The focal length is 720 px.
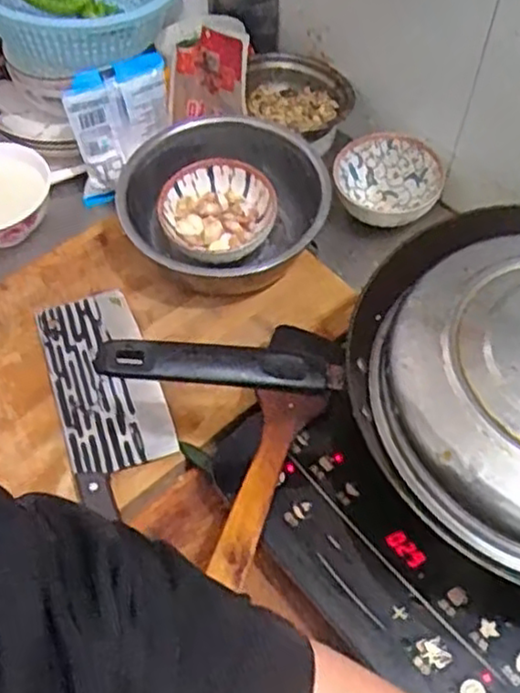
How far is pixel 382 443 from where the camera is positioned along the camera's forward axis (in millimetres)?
520

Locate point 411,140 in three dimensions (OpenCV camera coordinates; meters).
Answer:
(0.169, -0.229, 0.791)

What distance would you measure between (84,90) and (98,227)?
0.14 m

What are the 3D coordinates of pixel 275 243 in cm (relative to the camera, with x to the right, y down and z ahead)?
(1.7, -11.1, 77.4)

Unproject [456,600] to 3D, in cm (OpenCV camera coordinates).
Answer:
(13.9, 17.9, 52.9)

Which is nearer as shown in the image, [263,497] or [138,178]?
[263,497]

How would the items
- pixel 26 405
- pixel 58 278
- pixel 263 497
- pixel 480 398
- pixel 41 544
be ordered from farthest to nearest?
pixel 58 278
pixel 26 405
pixel 263 497
pixel 480 398
pixel 41 544

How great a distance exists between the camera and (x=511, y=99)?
2.229 feet

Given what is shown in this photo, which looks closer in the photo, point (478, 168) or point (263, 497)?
point (263, 497)

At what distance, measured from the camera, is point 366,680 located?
0.33 meters

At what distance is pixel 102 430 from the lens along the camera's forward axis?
0.66m

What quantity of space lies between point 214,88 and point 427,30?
227 millimetres

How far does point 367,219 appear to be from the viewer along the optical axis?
0.76 metres

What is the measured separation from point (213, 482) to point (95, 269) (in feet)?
0.89

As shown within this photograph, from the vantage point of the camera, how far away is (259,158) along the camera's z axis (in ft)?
2.50

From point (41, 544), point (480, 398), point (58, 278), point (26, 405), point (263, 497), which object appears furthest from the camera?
point (58, 278)

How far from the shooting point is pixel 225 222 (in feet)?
2.42

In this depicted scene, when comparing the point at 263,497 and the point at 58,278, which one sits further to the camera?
the point at 58,278

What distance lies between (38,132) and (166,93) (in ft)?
0.58

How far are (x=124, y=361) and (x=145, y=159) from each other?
30.1 cm

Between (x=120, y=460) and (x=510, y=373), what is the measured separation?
33.4 centimetres

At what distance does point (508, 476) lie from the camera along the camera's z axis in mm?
468

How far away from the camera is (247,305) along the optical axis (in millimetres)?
727
